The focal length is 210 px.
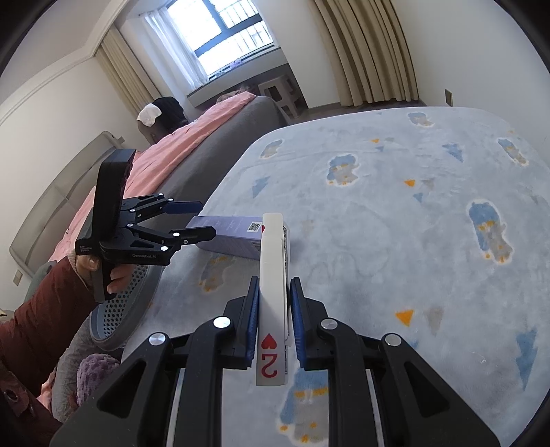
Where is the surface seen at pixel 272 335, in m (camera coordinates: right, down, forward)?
(-0.002, 0.051, 0.094)

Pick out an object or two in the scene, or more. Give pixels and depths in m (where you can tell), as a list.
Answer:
- perforated grey bin (127, 303)
- card pack (273, 274): 0.117 m
- lavender box (237, 237): 0.232 m

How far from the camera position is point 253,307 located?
9.2 cm

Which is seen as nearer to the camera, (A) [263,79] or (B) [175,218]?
(B) [175,218]

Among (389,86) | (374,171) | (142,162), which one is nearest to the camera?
(374,171)

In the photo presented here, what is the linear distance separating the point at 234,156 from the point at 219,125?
176 millimetres

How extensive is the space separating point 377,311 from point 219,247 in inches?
8.10

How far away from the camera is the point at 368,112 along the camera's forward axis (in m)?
0.41

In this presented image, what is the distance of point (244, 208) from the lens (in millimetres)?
342

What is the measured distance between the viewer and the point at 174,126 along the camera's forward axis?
1.76 metres

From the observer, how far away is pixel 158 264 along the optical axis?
0.19 meters

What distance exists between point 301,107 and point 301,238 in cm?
205.8

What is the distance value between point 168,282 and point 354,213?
0.952 ft

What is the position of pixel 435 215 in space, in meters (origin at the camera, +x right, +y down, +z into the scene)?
(0.177, -0.016, 0.184)

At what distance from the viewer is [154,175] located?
612mm

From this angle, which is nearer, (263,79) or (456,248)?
(456,248)

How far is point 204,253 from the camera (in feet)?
1.01

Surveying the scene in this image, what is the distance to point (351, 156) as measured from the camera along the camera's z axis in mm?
319
